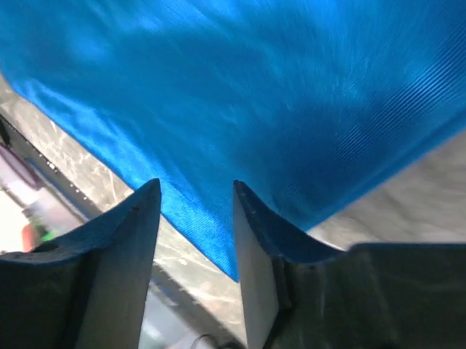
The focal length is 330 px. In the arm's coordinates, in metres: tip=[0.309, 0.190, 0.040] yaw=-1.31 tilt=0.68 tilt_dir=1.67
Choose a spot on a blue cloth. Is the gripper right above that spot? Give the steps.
Blue cloth: at (298, 73)
Where the gripper would land: (223, 162)
Error right in the image ≈ 0.029 m
Error up in the image ≈ 0.061 m
Image right, in the arm's axes = (cos(yaw), sin(yaw)) = (cos(-1.31), sin(-1.31)) = (0.258, -0.966)
Image up, in the arm's axes = (-sin(yaw), cos(yaw)) = (0.966, 0.258)
Move = error right × image right + error up × image up = 0.029 × (0.258, -0.966) + 0.061 × (0.966, 0.258) = (0.066, -0.012) m
New position = tip + move = (0.309, 0.190) + (0.066, -0.012) = (0.375, 0.178) m
Distance to move = √(0.066² + (-0.012)²) = 0.067 m
Lined up (within 0.02 m)? 0.067 ≥ 0.02, so no
